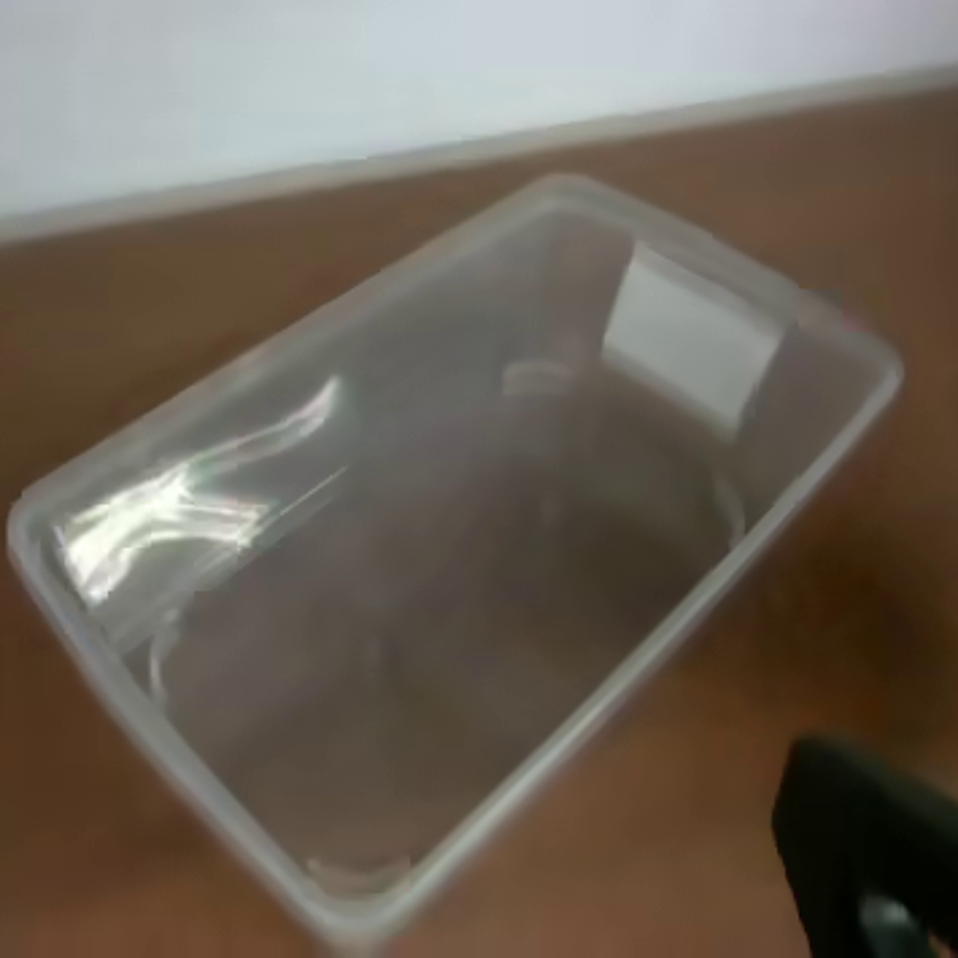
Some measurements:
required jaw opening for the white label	3.2 in
